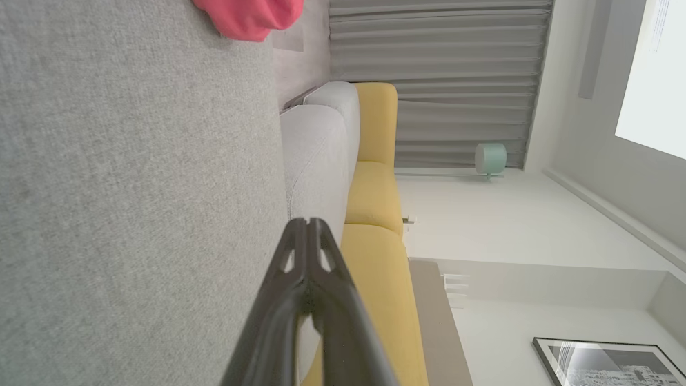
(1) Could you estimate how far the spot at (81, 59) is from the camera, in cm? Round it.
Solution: Seen from the camera, the spot at (81, 59) lies at a depth of 11 centimetres.
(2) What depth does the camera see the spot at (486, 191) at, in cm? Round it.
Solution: From where the picture was taken, the spot at (486, 191) is about 319 centimetres away.
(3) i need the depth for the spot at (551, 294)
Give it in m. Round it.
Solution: The spot at (551, 294) has a depth from the camera of 2.10 metres.
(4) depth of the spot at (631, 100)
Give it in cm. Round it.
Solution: In this image, the depth of the spot at (631, 100) is roughly 272 centimetres.
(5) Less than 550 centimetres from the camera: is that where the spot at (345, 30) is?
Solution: yes
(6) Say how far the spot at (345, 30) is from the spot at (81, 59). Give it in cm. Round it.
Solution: The vector from the spot at (345, 30) to the spot at (81, 59) has a length of 368 centimetres.
